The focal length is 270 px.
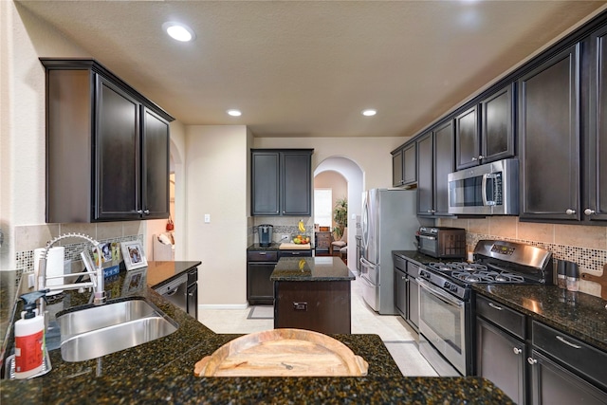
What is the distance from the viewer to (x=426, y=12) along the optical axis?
65.3 inches

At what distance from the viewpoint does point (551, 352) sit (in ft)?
4.59

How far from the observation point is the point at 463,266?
259 centimetres

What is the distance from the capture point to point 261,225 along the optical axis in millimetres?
4418

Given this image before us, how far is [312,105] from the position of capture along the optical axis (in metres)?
3.18

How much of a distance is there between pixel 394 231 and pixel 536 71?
227cm

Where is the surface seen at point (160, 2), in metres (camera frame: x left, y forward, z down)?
(0.85, 1.59, -1.19)

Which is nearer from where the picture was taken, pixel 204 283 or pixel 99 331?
pixel 99 331

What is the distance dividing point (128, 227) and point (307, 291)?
1.81 metres

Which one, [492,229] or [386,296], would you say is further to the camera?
[386,296]

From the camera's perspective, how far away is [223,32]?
6.07ft

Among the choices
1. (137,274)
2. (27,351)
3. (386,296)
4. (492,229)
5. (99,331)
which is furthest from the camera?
(386,296)

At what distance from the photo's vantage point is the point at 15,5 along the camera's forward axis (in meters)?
1.58

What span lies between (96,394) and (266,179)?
388cm

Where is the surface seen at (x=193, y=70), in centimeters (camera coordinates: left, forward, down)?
(97, 237, -116)

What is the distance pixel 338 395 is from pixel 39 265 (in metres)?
1.75

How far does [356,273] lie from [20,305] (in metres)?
5.73

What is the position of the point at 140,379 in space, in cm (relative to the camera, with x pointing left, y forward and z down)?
(32, 53, 35)

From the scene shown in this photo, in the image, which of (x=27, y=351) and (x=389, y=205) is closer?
(x=27, y=351)

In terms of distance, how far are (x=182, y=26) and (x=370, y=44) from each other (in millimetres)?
1308

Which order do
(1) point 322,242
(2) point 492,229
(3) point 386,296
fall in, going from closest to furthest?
1. (2) point 492,229
2. (3) point 386,296
3. (1) point 322,242

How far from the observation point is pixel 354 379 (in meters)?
0.55

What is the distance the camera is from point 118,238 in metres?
2.41
